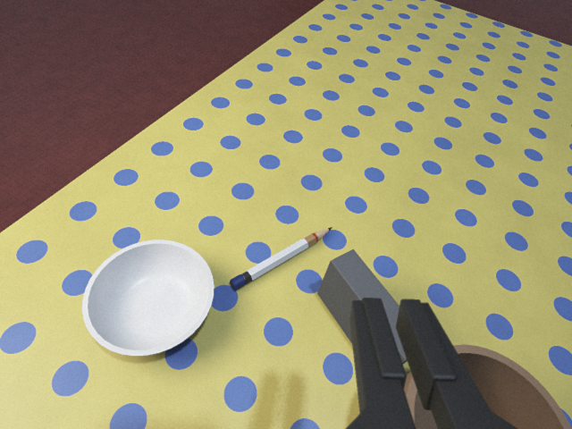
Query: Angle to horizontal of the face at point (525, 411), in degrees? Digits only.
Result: 87
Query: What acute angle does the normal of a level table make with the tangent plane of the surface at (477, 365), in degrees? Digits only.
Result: 3
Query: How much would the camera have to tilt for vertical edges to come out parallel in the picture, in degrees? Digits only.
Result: 52
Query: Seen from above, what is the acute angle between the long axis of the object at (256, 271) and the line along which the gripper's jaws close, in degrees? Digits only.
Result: 39
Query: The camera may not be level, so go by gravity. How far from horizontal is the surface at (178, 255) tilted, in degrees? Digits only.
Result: 63
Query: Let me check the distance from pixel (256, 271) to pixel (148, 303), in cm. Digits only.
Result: 7.7
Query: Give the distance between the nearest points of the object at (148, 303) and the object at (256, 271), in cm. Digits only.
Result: 1.9
